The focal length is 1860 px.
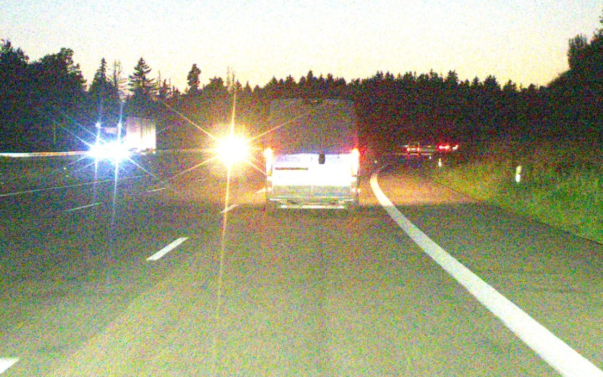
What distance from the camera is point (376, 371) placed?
41.8 ft

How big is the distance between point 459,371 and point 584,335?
291cm

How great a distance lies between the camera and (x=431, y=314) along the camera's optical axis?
17.1 m

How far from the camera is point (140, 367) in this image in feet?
42.1

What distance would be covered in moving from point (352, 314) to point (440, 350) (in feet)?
9.54

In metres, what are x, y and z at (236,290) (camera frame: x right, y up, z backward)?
(-0.68, -1.07, -19.70)

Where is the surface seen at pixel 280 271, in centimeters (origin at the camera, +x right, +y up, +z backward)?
(-25, -101, -2295)

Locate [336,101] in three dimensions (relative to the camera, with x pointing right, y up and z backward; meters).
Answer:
(0.72, 1.76, -37.95)

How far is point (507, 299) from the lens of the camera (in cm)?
1892

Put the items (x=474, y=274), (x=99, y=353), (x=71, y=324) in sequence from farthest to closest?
(x=474, y=274) → (x=71, y=324) → (x=99, y=353)

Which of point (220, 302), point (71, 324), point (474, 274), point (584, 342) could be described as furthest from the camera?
point (474, 274)

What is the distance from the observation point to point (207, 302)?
18209 millimetres

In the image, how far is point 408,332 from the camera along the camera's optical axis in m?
15.5

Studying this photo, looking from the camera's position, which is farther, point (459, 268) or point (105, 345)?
point (459, 268)

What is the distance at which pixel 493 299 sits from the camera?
18943mm

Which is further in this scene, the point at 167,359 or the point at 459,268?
the point at 459,268

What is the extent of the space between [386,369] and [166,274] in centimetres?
903

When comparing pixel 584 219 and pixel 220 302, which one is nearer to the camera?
pixel 220 302

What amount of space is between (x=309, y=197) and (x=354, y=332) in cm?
2236

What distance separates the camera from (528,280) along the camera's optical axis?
70.5ft

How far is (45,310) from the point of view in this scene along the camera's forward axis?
1703 centimetres

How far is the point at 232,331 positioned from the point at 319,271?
24.6 feet

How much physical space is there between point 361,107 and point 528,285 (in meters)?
17.6
